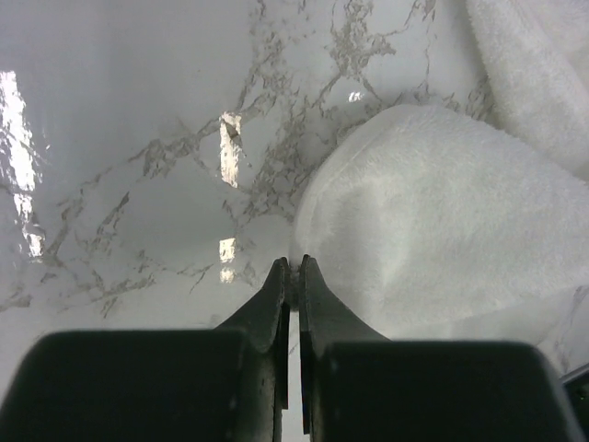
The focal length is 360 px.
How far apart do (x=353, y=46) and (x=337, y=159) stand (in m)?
0.05

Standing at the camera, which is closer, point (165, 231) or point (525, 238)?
point (165, 231)

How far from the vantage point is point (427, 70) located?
0.17m

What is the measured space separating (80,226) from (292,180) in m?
0.09

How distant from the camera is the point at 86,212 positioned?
0.13m

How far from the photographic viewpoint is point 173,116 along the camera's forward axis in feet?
0.43

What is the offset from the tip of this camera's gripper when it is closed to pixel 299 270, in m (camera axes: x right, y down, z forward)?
(0.001, -0.002, -0.020)

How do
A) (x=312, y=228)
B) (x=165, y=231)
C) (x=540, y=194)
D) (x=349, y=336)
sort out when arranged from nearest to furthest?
1. (x=349, y=336)
2. (x=165, y=231)
3. (x=312, y=228)
4. (x=540, y=194)

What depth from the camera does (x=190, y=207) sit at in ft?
0.48

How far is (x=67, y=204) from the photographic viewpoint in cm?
12.5

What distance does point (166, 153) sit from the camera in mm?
134

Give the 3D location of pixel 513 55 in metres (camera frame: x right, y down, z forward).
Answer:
(0.101, -0.078, 0.168)

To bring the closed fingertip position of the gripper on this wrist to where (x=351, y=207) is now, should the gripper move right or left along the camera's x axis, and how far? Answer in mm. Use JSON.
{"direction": "right", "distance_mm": 26}

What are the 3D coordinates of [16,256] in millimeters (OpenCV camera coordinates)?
(-99, 12, 124)

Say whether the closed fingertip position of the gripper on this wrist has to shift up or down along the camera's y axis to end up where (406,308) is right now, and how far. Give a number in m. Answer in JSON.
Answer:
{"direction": "down", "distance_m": 0.032}

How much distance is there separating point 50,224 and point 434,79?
0.589 feet

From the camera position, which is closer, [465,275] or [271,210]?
[271,210]

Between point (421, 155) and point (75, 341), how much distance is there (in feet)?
0.54

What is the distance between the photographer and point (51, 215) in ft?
0.41

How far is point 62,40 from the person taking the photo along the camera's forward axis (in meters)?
0.11

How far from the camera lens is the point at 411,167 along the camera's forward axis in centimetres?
17.2

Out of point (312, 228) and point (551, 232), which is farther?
point (551, 232)

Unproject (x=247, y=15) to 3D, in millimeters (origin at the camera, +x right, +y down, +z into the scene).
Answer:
(-19, -75, 129)

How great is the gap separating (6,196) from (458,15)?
202mm

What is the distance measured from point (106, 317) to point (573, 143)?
0.25 meters

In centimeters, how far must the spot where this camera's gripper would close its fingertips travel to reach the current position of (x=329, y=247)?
3.1

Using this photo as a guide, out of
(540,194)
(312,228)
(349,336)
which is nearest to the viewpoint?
(349,336)
